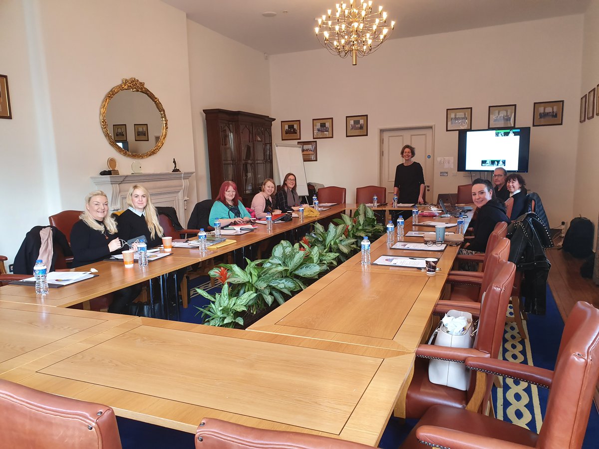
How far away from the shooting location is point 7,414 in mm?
843

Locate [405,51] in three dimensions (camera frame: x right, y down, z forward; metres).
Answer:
(2.06, -3.36, 8.35)

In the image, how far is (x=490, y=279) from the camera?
2100 millimetres

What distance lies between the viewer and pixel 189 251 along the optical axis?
3.41m

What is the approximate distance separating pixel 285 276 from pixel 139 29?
4.92 meters

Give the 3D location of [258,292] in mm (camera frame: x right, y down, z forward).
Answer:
(-234, 385, 2445)

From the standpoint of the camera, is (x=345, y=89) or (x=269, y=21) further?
(x=345, y=89)

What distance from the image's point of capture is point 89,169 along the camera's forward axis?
5.26 metres

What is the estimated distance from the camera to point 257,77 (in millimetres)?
8984

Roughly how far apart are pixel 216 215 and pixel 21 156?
217 centimetres

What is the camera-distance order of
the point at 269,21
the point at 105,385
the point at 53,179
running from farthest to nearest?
the point at 269,21 > the point at 53,179 > the point at 105,385

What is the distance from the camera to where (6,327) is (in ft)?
5.80

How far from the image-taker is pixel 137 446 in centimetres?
198

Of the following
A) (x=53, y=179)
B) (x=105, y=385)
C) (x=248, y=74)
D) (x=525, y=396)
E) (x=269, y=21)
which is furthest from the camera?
(x=248, y=74)

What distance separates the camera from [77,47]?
507 cm

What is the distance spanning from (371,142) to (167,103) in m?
4.20

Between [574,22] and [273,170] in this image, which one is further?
[273,170]

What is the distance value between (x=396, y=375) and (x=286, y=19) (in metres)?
7.00

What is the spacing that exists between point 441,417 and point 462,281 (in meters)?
1.34

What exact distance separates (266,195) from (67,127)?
8.26ft

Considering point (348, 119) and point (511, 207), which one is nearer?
point (511, 207)

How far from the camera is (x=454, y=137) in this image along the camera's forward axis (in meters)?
8.24

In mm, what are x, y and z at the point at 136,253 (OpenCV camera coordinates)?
(-1232, 216, 3240)
